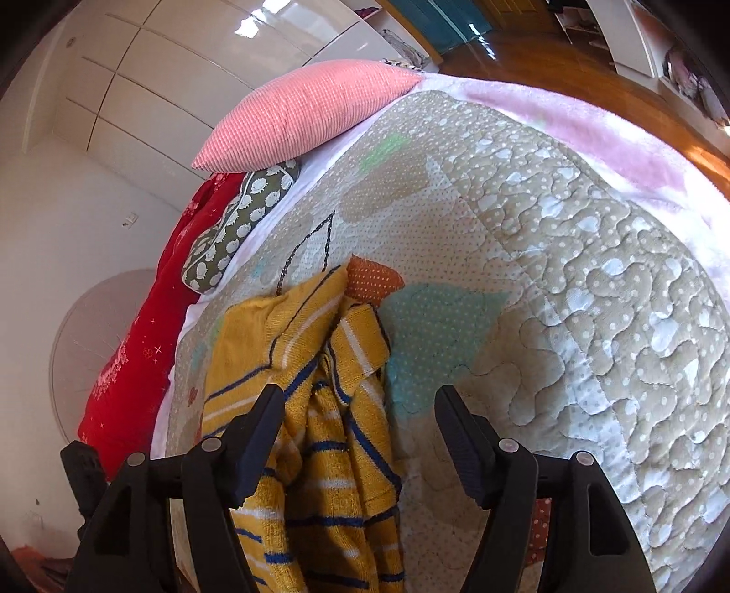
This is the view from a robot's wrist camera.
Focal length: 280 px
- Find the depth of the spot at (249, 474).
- 7.1 centimeters
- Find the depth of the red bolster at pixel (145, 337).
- 68.7 centimeters
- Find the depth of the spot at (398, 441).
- 15.1 centimeters
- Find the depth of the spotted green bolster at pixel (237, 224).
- 59.0 centimeters
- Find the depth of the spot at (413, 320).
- 17.8 centimeters
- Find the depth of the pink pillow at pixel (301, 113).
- 37.1 centimeters
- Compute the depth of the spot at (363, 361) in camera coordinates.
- 15.8 centimeters
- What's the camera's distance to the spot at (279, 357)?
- 17.5 centimeters
